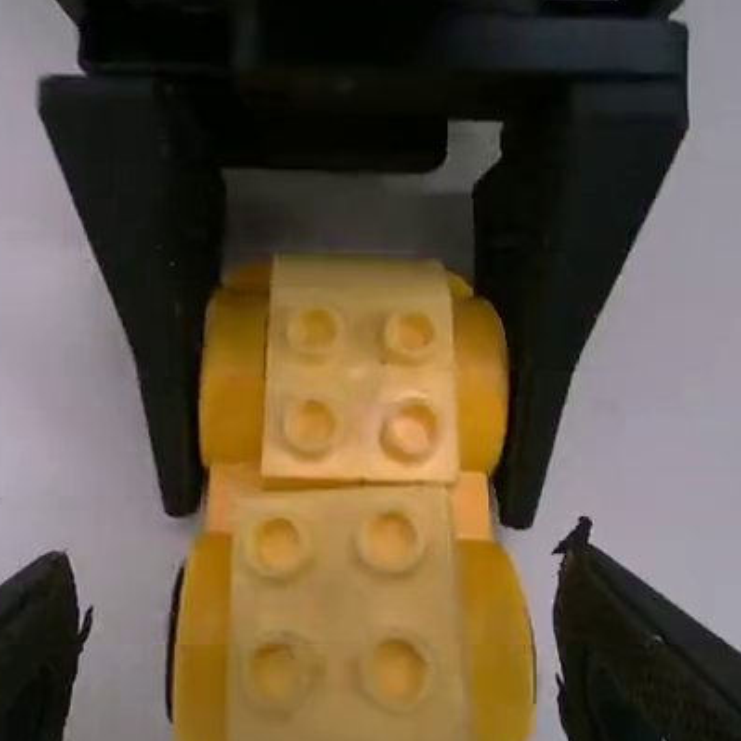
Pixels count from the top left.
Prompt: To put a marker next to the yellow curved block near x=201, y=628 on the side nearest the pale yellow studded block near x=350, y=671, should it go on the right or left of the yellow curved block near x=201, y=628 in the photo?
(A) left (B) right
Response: (B) right

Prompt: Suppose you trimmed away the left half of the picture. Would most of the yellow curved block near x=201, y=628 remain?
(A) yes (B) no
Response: (B) no

